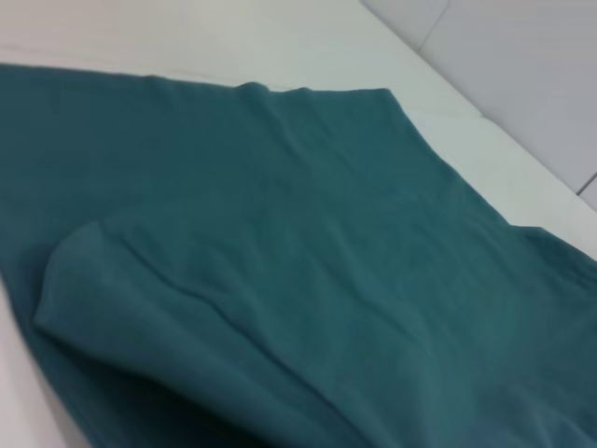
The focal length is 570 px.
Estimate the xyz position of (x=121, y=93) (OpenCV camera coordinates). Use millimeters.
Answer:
(-132, -104, 443)

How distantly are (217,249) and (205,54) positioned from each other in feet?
0.964

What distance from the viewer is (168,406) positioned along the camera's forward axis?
0.268 m

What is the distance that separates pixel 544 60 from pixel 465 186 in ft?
1.301

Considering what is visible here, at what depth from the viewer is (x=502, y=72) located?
0.954 meters

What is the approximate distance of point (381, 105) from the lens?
28.35 inches

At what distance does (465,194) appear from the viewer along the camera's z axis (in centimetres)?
62.7

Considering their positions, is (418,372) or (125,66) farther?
(125,66)

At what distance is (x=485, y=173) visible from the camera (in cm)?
74.7

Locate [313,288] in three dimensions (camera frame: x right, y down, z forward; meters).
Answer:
(0.014, 0.041, 0.378)

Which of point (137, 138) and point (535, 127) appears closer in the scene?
point (137, 138)

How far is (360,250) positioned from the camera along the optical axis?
0.443 m

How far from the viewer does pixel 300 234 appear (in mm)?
418

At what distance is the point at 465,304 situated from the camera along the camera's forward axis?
460 millimetres

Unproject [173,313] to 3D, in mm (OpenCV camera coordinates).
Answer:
(-62, 45, 297)

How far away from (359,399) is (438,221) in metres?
0.275

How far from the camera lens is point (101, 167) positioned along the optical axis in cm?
36.3

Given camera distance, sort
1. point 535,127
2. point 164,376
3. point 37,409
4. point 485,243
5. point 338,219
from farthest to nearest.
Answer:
point 535,127, point 485,243, point 338,219, point 164,376, point 37,409

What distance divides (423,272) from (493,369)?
93 millimetres

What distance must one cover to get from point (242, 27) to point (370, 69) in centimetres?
22.8

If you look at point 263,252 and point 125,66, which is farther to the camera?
point 125,66

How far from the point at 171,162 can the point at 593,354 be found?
1.275 ft

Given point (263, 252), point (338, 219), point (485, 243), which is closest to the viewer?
point (263, 252)
